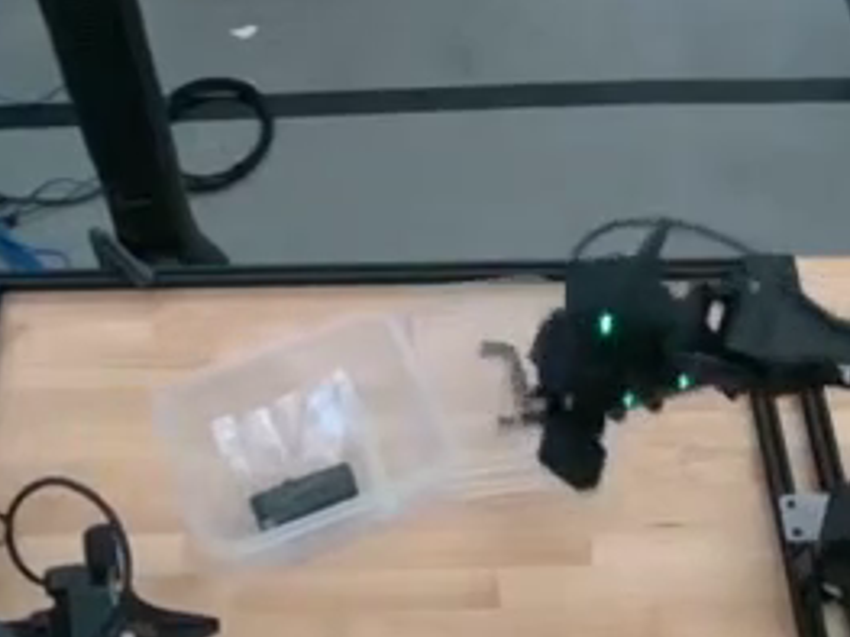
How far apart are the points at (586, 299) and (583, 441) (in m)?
0.134
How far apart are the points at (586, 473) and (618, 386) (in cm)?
7.8
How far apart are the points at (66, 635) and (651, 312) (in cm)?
50.5
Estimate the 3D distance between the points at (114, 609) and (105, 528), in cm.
6.7
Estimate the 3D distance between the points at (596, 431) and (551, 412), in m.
0.043
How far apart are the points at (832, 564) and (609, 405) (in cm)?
26.0
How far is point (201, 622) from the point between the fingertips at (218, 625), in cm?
1.5
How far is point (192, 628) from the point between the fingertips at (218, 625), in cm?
2.2
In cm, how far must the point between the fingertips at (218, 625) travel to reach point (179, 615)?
3.4
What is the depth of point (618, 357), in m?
0.861
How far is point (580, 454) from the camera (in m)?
0.873
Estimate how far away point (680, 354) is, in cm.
77.6
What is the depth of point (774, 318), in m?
0.755
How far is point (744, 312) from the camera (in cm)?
76.4
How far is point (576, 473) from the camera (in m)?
0.872
